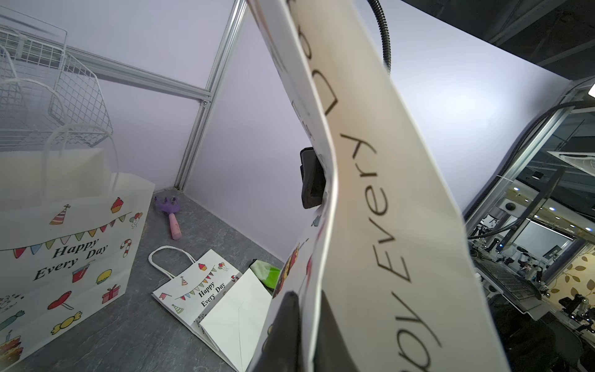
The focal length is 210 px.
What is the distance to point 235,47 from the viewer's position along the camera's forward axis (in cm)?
77.5

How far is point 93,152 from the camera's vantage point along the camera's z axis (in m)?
0.386

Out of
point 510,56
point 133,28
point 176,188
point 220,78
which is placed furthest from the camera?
point 176,188

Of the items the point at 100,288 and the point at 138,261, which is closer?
the point at 100,288

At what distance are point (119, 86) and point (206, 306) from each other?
0.571m

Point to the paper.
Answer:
(385, 194)

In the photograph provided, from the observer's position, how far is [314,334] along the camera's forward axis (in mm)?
65

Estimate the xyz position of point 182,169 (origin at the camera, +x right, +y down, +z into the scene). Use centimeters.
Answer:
(-50.1, -5.6, 88.7)

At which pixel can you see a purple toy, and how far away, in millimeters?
(171, 215), 706 millimeters

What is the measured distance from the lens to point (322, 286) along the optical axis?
3.66 inches

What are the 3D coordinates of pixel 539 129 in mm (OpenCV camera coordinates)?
(689, -146, 597)

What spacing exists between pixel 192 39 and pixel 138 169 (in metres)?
0.435

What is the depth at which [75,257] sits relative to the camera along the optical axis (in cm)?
32.0

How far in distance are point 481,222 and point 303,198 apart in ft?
2.419

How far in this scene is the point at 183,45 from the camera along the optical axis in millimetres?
631

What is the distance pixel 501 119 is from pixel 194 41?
981 millimetres

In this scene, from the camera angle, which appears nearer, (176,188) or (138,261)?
(138,261)

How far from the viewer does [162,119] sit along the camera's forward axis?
69.2cm

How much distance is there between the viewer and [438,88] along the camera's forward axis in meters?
0.659
